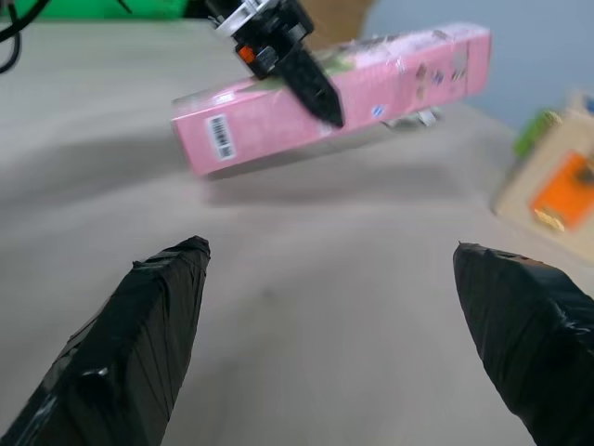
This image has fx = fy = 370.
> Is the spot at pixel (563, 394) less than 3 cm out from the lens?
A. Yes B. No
B
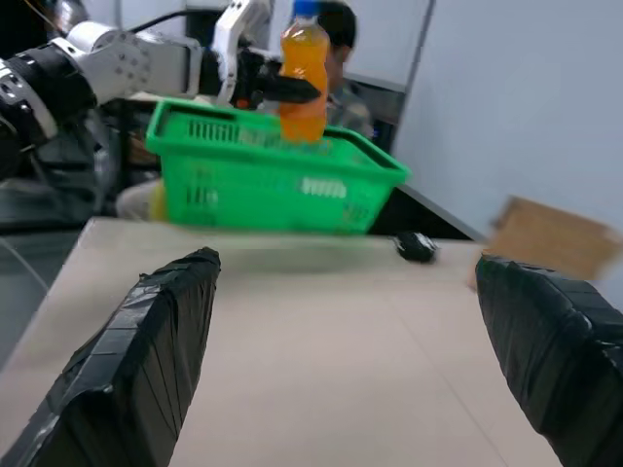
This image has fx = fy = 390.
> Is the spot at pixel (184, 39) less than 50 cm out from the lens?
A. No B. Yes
B
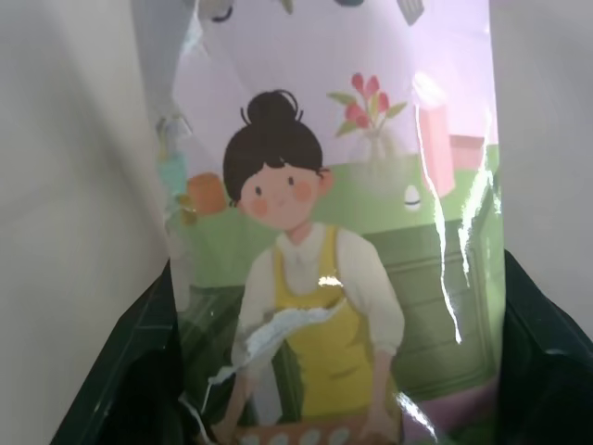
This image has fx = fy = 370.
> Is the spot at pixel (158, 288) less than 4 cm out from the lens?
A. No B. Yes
A
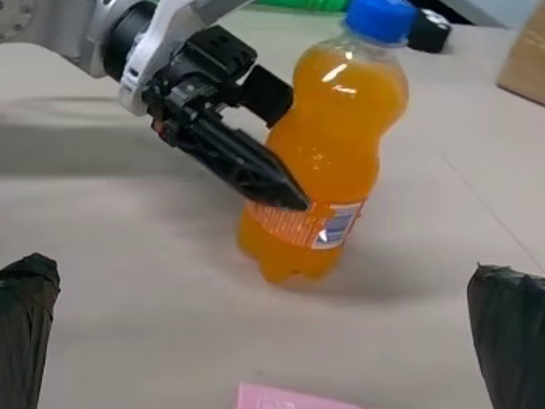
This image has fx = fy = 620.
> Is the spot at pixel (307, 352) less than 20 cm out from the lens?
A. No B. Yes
A
